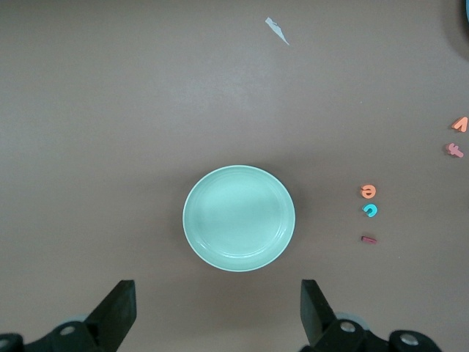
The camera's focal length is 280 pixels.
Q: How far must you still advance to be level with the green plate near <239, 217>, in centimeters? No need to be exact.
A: Something like 35 centimeters.
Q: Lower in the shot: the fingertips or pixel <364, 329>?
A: In the shot, pixel <364, 329> appears lower than the fingertips.
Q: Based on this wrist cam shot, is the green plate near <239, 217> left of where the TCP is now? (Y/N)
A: N
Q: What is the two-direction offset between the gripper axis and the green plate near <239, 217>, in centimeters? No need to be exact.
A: Move 2 centimeters to the right and 4 centimeters down.
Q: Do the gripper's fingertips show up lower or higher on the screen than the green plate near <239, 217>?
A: In the 2D image, the gripper's fingertips appear lower than the green plate near <239, 217>.
